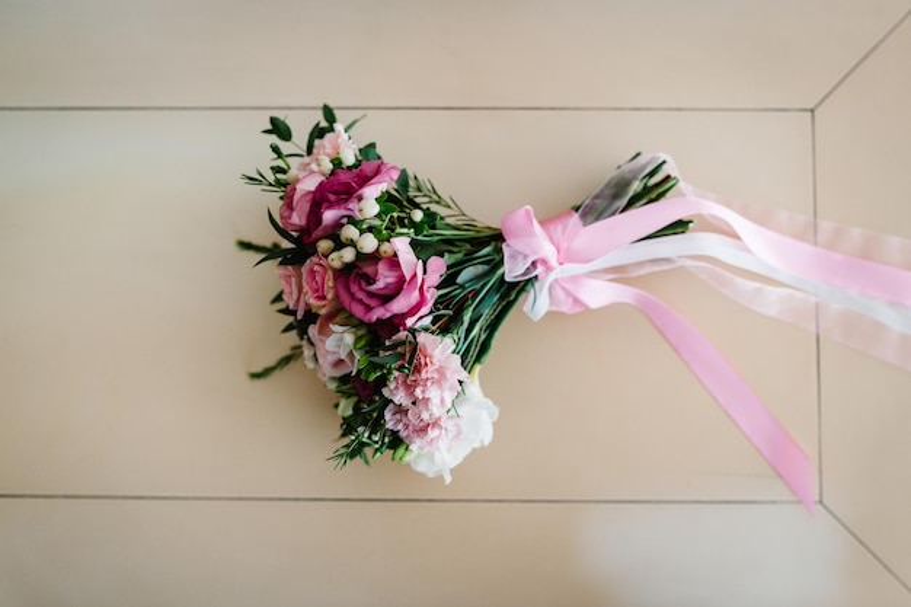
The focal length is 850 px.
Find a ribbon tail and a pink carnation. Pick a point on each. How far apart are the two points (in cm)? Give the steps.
Ribbon tail: pixel (718, 385), depth ≈ 62.5 cm
Pink carnation: pixel (425, 393), depth ≈ 51.5 cm
Gap across the image ≈ 21.2 cm
Depth gap = 62.5 - 51.5 = 11.0 cm
Total distance = √(gap across the image² + depth gap²) = √(21.2² + 11.0²) = 23.9 cm
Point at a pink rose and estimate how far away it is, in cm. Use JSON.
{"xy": [392, 287], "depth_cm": 51.5}
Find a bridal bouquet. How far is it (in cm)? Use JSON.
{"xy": [399, 290], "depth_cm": 51.6}
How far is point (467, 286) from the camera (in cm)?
59.0
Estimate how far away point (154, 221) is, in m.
0.681
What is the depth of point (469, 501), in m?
0.665
